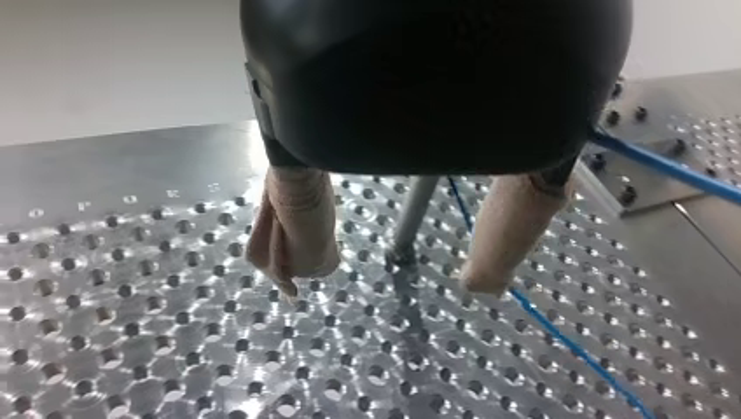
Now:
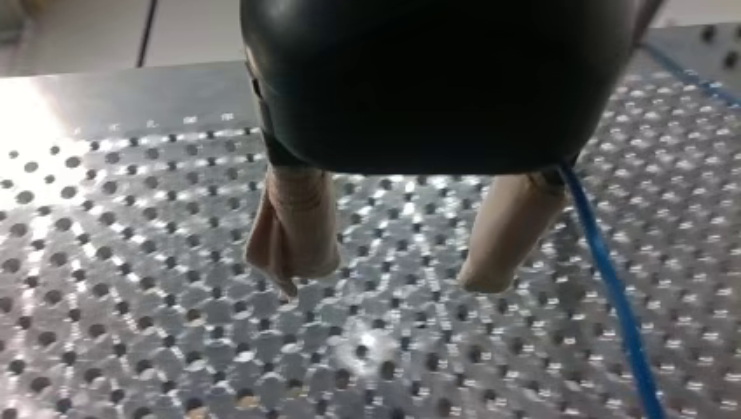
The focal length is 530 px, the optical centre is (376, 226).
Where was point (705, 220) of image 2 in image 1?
[549, 299]
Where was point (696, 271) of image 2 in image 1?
[546, 358]
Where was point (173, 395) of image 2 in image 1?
out of view
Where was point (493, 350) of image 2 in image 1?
out of view
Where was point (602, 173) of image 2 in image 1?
[445, 256]
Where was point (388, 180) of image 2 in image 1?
[205, 287]
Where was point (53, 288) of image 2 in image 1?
out of view
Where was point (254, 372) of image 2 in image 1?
out of view
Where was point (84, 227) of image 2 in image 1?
out of view
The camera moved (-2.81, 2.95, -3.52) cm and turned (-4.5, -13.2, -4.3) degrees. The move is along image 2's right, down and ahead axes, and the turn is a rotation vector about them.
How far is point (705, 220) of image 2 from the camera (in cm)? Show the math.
In image 1: (549, 299)
Lens distortion: small
With the camera's turn undone = (549, 299) rotated by (4.5, 13.2, 4.3) degrees = (690, 281)
Parallax in y = 281 - 220 = 61 px
Pixels from centre = 281 - 226 = 55 px
Depth = (focal length · move down - pixels from centre · move ahead) / parallax = (530 · 2.95 - 55 · (-3.52)) / 61 = (1563.5 - (-193.6)) / 61 = 1757.1 / 61 = 28.8 cm
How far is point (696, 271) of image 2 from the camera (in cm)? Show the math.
In image 1: (546, 358)
Lens distortion: small
With the camera's turn undone = (546, 358) rotated by (4.5, 13.2, 4.3) degrees = (679, 344)
Parallax in y = 344 - 271 = 73 px
Pixels from centre = 344 - 226 = 118 px
Depth = (focal length · move down - pixels from centre · move ahead) / parallax = (530 · 2.95 - 118 · (-3.52)) / 73 = (1563.5 - (-415.36)) / 73 = 1978.86 / 73 = 27.1 cm
